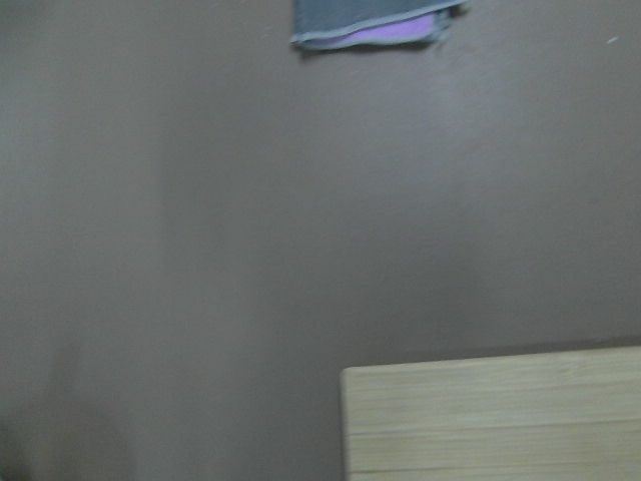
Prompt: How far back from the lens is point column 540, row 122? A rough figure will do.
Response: About 34 cm from the camera.

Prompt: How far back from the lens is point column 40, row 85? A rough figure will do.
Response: About 41 cm from the camera.

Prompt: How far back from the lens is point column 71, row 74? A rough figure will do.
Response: About 41 cm from the camera.

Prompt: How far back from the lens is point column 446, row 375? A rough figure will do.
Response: About 30 cm from the camera.

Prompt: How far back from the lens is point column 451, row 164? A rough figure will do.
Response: About 35 cm from the camera.

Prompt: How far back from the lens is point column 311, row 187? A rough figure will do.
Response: About 36 cm from the camera.

